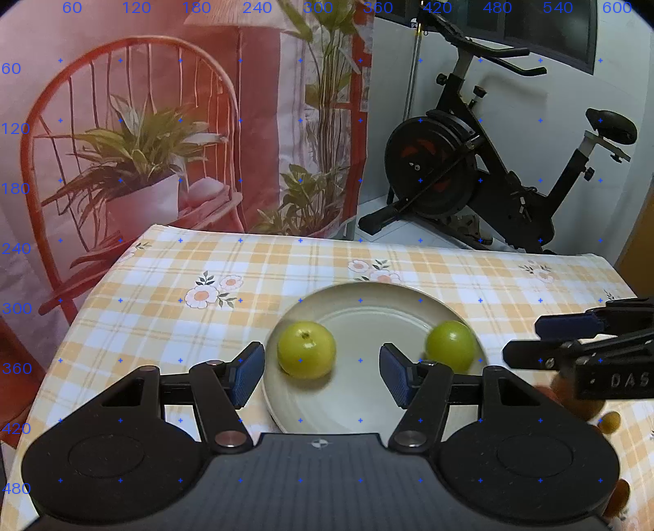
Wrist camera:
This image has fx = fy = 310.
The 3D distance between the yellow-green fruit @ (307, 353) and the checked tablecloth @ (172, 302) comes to 181 mm.
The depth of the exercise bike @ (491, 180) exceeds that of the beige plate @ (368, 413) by 831 mm.
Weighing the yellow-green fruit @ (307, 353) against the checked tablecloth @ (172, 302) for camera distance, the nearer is the yellow-green fruit.
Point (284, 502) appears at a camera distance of 42 mm.
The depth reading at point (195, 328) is 290 mm.
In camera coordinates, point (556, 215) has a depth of 1091 mm.
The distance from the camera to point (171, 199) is 486 mm.
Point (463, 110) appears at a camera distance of 1005 mm.
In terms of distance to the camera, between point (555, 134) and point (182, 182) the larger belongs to point (555, 134).
